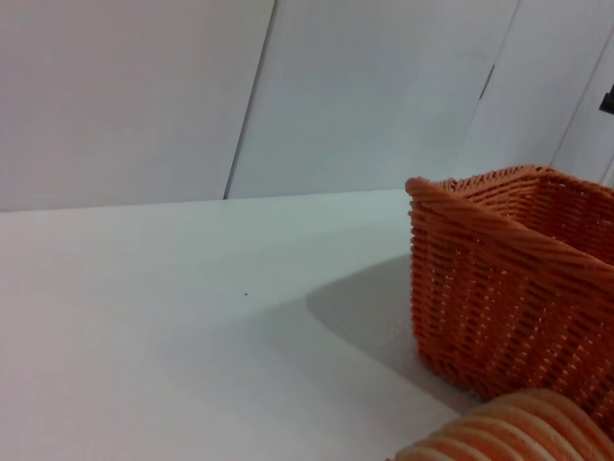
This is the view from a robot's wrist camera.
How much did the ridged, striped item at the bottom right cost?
Can't tell from the photo
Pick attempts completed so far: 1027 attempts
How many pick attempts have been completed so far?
1027 attempts
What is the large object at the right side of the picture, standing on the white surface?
An orange-red woven basket
Checking: how far is the spot at pixel (341,228) from my camera right now? Use a full sentence.
In camera coordinates, the spot at pixel (341,228) has a depth of 508 millimeters.
How far from the camera would you say the orange basket @ (509,278) is? Use a full sentence.
Along the camera's viewing axis, the orange basket @ (509,278) is 272 millimeters out.
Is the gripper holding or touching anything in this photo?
No gripper fingers can be clearly made out, so the photo doesn't show whether it is holding or touching anything.
